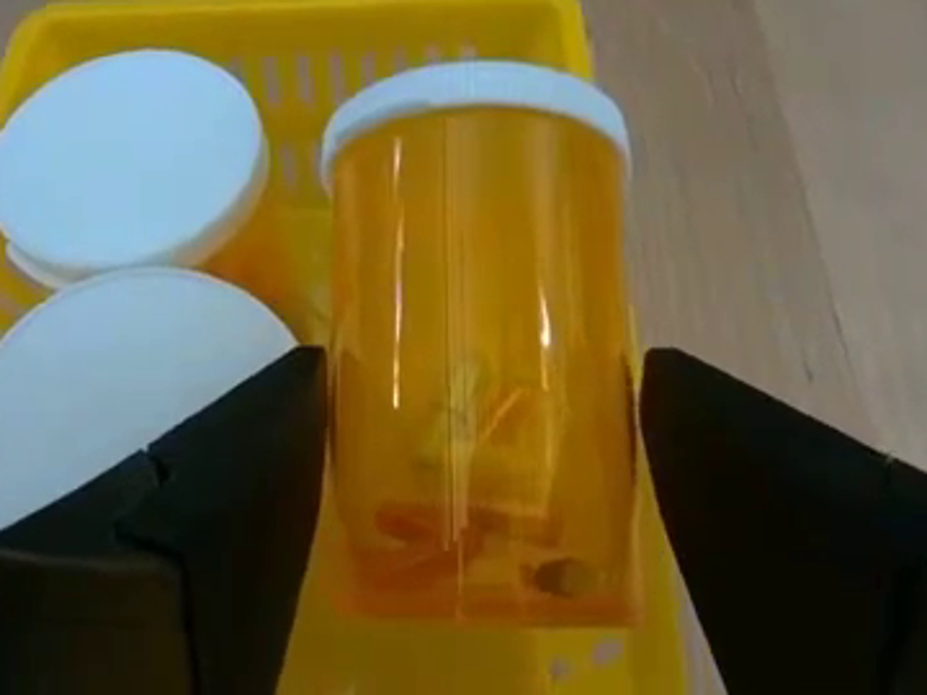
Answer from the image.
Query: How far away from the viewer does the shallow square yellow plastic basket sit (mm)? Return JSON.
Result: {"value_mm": 176}
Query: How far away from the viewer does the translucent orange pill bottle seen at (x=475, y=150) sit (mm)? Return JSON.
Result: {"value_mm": 102}
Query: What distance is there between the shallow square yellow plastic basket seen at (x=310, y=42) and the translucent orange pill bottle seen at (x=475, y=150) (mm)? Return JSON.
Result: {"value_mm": 84}
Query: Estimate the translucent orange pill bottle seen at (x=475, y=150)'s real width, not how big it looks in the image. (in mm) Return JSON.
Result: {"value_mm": 37}
